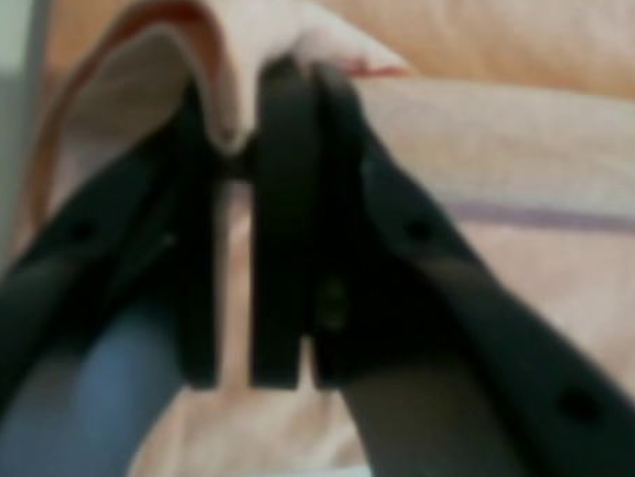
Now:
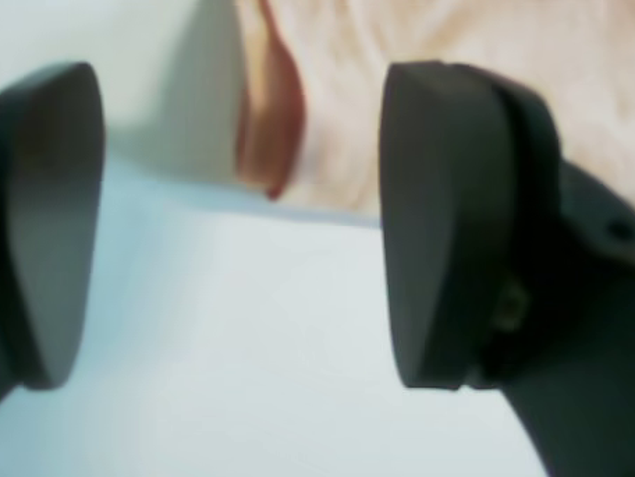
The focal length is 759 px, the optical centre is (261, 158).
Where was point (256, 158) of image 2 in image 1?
out of view
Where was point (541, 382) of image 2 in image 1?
on the gripper
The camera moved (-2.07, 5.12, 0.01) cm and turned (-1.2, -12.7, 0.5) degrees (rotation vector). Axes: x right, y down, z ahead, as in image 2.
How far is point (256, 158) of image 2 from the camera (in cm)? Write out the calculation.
In image 1: out of view, so can't triangulate
Estimated depth ≈ 15.6 cm
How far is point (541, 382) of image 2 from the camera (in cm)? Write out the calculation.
In image 1: it moves with the camera, so can't triangulate
Estimated depth ≈ 8.6 cm
